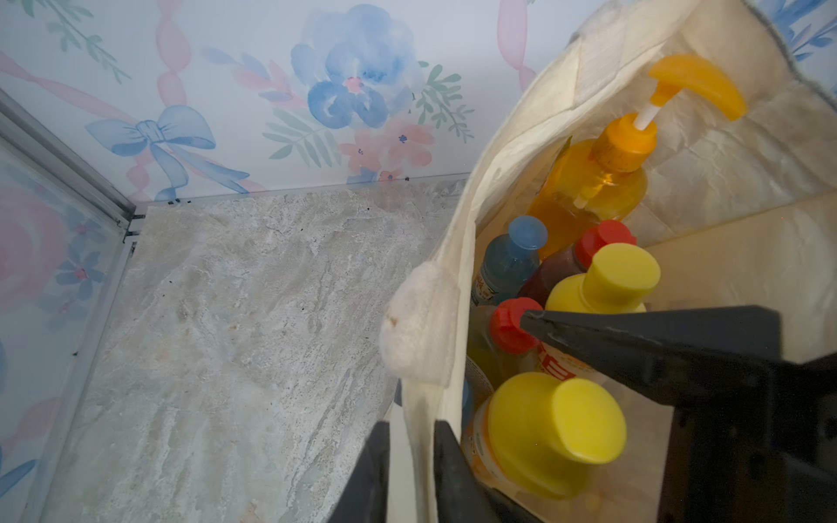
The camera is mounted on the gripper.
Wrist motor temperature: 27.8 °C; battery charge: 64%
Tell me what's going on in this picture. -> A black gripper is reaching into an open cream bag of bottles that sits on a grey mottled surface beside a floral-patterned wall.
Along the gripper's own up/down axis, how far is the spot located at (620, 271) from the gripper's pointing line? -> 2.1 cm up
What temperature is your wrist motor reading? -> 27.8 °C
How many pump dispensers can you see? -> Just one.
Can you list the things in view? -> I can see a cream fabric bag, several colourful bottles, a floral-patterned wall, a grey stone-like surface and black gripper parts.
